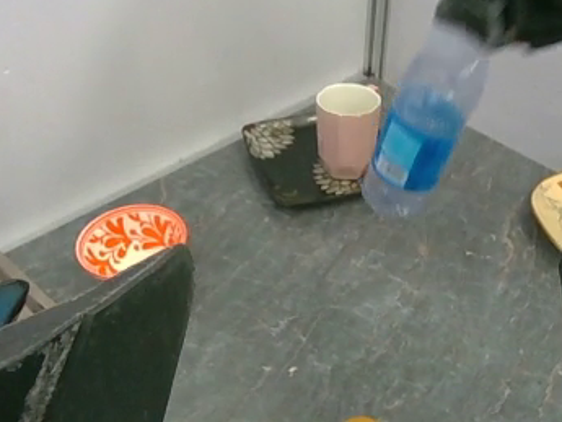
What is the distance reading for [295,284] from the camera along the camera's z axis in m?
0.741

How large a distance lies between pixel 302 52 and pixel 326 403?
58.0 cm

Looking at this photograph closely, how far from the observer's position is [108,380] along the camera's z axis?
11.1cm

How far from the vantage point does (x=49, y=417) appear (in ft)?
0.307

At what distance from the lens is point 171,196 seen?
33.99 inches

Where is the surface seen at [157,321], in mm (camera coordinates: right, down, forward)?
(-24, 22, 133)

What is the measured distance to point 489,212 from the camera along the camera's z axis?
2.702 feet

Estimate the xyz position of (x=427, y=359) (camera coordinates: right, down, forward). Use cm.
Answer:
(15.3, 15.5, 65.7)

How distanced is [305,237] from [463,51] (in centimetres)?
40.2

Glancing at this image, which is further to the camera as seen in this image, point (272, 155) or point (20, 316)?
point (272, 155)

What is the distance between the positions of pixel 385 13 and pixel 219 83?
332 mm

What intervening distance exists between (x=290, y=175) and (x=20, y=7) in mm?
370

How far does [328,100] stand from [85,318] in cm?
74.2

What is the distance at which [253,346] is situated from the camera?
0.679 meters

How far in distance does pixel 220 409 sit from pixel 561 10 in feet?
1.533

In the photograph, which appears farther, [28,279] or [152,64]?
[152,64]

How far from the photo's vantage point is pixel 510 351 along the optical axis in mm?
658

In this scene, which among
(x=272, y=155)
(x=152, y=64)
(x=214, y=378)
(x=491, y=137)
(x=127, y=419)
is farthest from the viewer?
(x=491, y=137)

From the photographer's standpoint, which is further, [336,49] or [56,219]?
[336,49]

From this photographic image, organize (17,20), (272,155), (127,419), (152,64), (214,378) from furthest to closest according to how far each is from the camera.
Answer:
(272,155) > (152,64) > (17,20) > (214,378) > (127,419)

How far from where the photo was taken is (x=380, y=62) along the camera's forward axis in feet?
3.673

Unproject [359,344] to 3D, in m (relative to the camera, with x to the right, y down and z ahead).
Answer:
(0.084, 0.140, 0.674)

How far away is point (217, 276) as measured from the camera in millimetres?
755
